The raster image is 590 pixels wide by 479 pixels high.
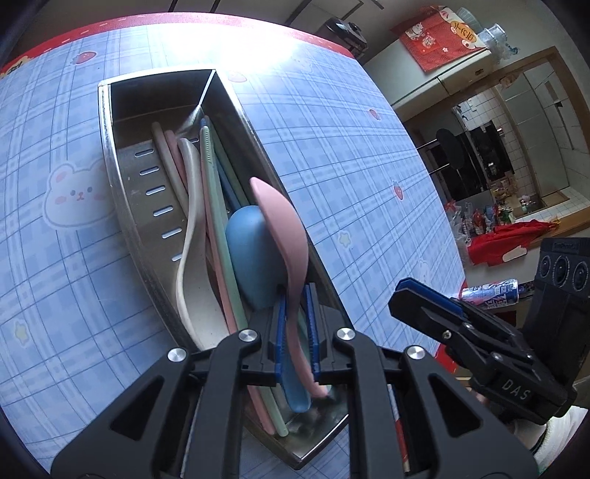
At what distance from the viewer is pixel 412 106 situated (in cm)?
142.7

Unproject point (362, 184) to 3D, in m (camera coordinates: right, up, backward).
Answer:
(0.081, 0.063, -0.263)

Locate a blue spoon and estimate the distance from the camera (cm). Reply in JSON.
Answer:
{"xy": [254, 254], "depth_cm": 12.3}

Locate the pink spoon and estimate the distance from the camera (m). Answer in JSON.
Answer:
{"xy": [283, 235], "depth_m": 0.102}

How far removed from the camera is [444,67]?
0.97m

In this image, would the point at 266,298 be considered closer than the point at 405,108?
Yes

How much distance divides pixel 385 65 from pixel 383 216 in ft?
5.63

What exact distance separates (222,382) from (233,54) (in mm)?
306

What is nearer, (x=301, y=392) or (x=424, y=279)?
(x=301, y=392)

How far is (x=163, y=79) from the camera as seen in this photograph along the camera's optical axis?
0.11m

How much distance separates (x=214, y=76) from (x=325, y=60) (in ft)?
0.98

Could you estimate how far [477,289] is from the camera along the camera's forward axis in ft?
1.24

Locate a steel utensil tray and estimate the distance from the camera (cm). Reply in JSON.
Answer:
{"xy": [125, 173], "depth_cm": 11.9}

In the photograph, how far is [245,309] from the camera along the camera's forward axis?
0.13 meters

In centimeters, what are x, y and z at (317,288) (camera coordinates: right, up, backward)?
(1.4, -3.3, -14.1)

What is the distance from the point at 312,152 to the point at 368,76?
38.0 cm

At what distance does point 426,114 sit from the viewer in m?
1.64

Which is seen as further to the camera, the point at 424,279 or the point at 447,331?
the point at 424,279

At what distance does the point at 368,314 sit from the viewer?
0.706ft

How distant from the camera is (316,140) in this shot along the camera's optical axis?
0.776ft
